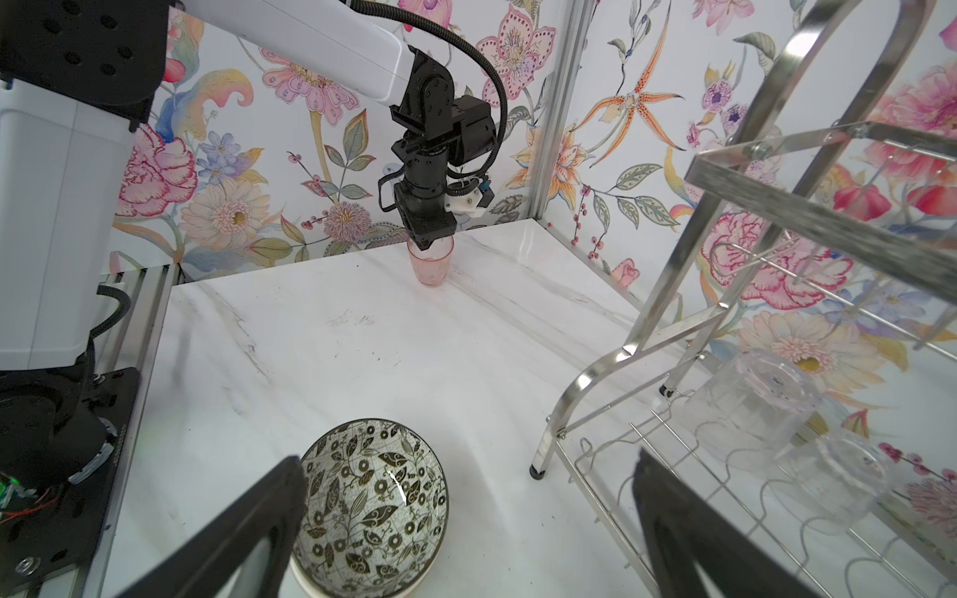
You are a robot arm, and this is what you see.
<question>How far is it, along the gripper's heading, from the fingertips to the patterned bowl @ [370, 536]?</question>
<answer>9 cm</answer>
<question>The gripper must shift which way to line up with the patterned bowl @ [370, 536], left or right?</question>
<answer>left</answer>
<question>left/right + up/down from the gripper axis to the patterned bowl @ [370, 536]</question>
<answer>7 cm left; 20 cm down</answer>
